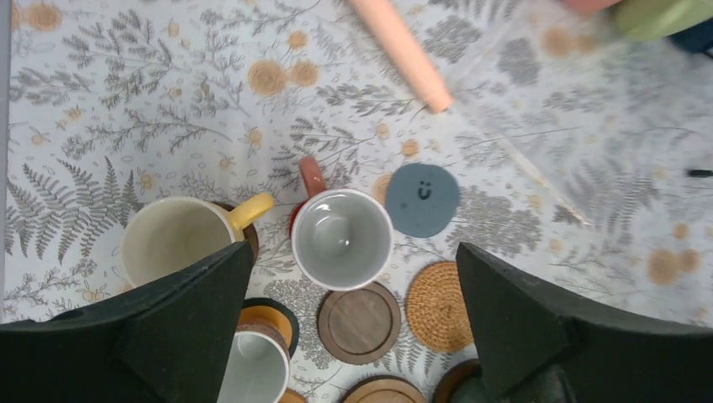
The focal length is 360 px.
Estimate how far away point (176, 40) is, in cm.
37.6
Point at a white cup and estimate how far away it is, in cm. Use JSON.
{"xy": [340, 238], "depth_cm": 39.0}
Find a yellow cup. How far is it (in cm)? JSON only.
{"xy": [171, 239], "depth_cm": 32.9}
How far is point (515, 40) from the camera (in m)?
0.44
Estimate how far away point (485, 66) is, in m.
0.43
